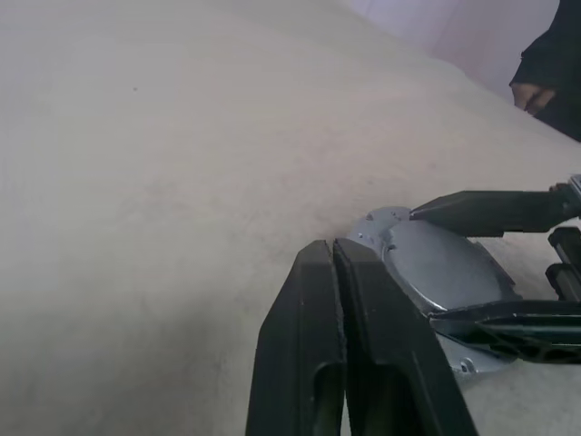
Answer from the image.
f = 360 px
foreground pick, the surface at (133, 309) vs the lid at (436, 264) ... the surface at (133, 309)
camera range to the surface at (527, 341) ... 13.3 cm
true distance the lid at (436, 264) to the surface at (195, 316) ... 11.1 cm
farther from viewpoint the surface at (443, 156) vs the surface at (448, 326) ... the surface at (443, 156)
